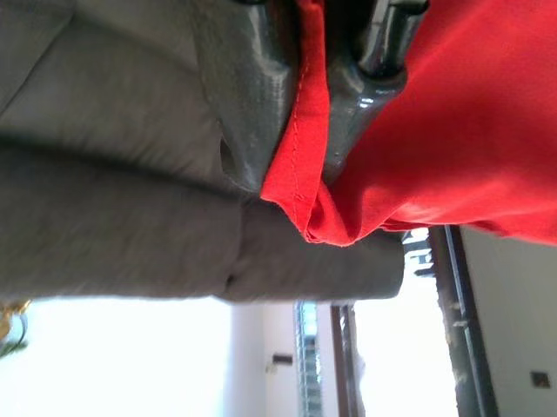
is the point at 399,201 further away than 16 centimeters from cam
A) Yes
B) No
B
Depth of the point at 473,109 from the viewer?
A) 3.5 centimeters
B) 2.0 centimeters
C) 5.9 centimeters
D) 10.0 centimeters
D
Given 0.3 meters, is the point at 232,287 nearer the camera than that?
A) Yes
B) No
B
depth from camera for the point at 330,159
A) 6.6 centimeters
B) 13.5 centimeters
A
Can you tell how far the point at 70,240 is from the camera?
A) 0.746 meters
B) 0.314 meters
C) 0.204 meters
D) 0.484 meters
D
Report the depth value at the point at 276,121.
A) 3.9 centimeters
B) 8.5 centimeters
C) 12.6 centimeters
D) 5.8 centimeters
D
